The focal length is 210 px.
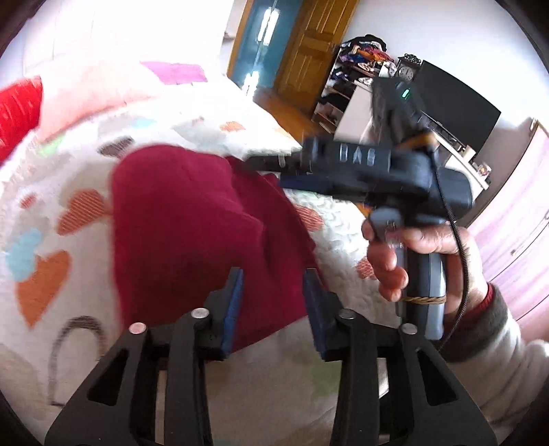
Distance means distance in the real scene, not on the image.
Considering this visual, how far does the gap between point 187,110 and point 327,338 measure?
56.1 centimetres

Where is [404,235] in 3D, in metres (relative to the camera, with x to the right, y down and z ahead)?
(0.097, 0.008, 0.132)

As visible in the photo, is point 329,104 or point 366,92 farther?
point 329,104

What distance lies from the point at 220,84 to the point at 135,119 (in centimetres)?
43.7

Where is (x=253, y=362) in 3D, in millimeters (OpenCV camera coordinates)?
(-17, 129, 167)

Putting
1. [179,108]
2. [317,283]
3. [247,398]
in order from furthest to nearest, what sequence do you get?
[179,108] → [247,398] → [317,283]

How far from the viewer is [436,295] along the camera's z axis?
0.125 m

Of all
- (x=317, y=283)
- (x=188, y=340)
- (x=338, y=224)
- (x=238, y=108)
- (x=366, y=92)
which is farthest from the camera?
(x=366, y=92)

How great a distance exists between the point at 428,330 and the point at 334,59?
2.453 m

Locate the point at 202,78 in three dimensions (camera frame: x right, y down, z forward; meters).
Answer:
(-0.272, -0.574, 0.653)

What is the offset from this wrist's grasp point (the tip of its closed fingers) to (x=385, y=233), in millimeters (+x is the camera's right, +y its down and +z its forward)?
(88, -28, 16)

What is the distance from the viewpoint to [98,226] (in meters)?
0.204

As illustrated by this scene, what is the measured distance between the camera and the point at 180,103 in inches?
18.97

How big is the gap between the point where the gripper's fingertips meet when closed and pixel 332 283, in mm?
153

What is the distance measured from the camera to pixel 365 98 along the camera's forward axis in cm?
125.9

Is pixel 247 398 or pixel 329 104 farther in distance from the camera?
pixel 329 104

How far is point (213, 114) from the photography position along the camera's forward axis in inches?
18.25

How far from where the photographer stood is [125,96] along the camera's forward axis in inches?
15.43

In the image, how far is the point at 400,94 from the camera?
0.120 metres

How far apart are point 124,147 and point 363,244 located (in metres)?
0.464

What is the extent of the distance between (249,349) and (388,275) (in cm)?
14.0

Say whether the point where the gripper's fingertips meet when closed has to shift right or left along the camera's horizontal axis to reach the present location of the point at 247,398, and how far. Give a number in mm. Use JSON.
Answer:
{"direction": "left", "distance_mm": 21}

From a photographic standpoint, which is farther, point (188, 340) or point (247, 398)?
point (247, 398)

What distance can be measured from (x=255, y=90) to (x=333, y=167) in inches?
126.41

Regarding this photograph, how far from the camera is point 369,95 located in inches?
48.21

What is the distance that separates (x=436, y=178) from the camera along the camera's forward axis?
10.4 cm

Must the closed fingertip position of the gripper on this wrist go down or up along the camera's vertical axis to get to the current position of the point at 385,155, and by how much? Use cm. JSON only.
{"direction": "up", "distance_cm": 7.6}
